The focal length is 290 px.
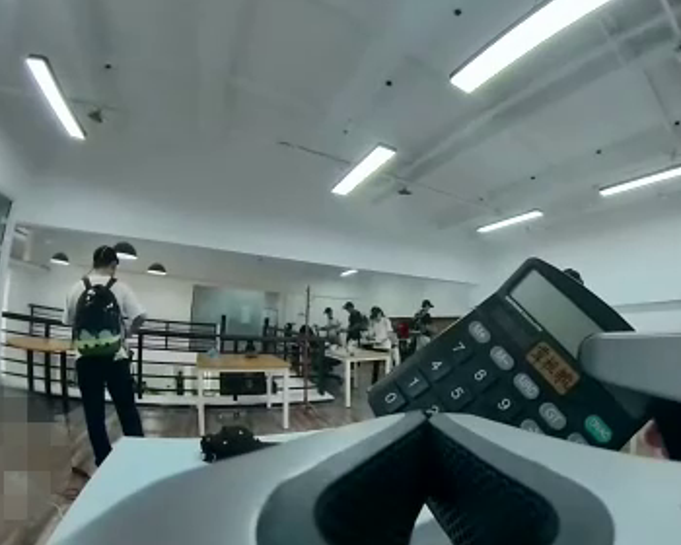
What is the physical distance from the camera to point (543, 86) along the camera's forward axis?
2.067m

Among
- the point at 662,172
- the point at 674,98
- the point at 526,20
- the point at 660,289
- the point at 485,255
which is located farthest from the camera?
the point at 485,255

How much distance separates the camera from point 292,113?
3.394 m

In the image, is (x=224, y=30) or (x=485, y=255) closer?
(x=224, y=30)

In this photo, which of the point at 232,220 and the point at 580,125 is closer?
the point at 580,125

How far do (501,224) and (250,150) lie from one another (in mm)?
3971

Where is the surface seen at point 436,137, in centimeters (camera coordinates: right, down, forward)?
(114.2, -172.9, 335.4)

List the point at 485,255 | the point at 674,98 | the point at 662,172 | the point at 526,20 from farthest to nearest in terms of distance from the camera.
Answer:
the point at 485,255
the point at 662,172
the point at 674,98
the point at 526,20

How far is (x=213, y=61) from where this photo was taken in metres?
2.667

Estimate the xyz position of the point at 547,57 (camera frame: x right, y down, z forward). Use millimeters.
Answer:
(1702, -1971, 1807)

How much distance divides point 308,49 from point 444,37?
4.160ft

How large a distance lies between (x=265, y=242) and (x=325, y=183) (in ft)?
4.588

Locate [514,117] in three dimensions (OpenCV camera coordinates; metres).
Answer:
(1.717, -1.651, 2.456)

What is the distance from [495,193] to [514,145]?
1280mm

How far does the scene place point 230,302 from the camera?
21.017 feet

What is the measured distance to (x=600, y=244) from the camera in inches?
140.48

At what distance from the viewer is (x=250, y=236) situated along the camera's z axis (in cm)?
436.5

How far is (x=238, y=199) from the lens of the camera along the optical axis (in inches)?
171.61

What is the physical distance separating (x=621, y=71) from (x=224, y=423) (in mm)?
5517

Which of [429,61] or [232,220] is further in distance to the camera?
[232,220]

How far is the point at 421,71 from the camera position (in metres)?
2.466

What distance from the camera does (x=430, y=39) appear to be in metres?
2.105

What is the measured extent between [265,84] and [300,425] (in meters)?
3.831
